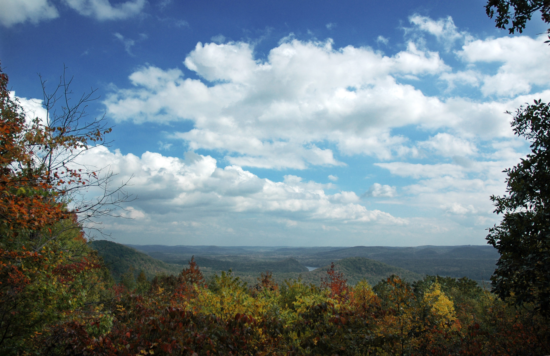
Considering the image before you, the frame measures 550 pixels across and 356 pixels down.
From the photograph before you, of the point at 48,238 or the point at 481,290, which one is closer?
the point at 48,238

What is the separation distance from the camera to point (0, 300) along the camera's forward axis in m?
7.73

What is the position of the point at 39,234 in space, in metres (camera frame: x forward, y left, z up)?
(10.83, 9.62, -2.29)

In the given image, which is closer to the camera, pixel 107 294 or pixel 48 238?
pixel 48 238

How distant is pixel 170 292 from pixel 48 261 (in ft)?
80.7

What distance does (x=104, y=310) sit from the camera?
40.8 ft

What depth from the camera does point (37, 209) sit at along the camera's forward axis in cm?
612

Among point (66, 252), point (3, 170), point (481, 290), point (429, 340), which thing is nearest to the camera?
point (3, 170)

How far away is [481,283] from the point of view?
206 feet

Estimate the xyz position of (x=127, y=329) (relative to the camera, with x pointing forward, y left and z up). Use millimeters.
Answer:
(5191, 2895, -2973)

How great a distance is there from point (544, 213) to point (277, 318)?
8021 millimetres

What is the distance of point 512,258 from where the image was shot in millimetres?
7793

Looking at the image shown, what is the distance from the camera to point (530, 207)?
811 centimetres

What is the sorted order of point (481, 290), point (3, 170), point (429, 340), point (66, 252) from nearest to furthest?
point (3, 170) → point (429, 340) → point (66, 252) → point (481, 290)

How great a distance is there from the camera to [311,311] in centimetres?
744

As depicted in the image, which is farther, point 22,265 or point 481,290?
point 481,290

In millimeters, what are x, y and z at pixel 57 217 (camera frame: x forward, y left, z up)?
(6699, 5505, -1004)

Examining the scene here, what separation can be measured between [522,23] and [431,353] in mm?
9579

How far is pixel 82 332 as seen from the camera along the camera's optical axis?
190 inches

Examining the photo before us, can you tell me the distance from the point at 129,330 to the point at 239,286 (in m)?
3.42

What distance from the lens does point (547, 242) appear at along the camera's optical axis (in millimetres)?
6312

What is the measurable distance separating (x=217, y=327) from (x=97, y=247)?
36435 millimetres

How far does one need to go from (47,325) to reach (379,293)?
2765 cm
